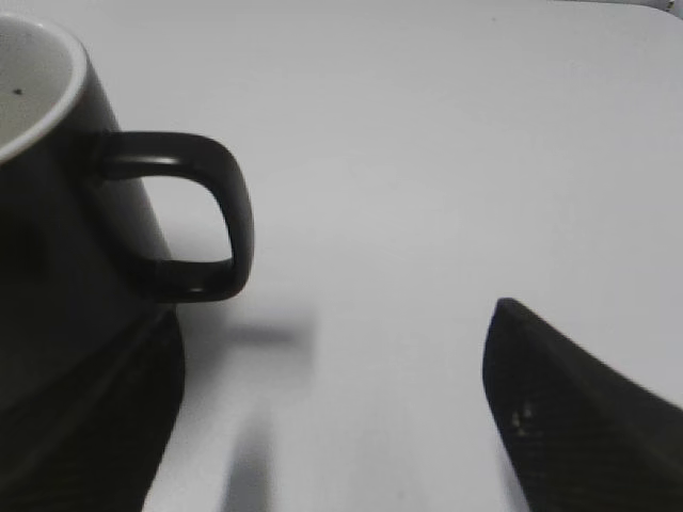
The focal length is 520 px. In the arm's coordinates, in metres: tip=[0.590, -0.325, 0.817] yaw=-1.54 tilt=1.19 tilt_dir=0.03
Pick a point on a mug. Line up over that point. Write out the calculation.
Mug: pixel (49, 234)
Going straight down, the gripper lands at: (335, 426)
Offset right in the image ≈ -0.063 m
Offset up in the image ≈ 0.014 m
Image right, in the arm's axes = (cos(yaw), sin(yaw)) = (cos(-1.54), sin(-1.54)) = (0.031, -1.000)
Image up, in the arm's axes = (-sin(yaw), cos(yaw)) = (1.000, 0.031)
Move = offset right × image right + offset up × image up = -0.063 × (0.031, -1.000) + 0.014 × (1.000, 0.031) = (0.012, 0.063) m
New position = tip + move = (0.590, -0.325) + (0.012, 0.063) = (0.602, -0.262) m
Distance to move = √(0.012² + 0.063²) = 0.064 m
Lined up already (within 0.02 m)? 0.064 ≥ 0.02, so no
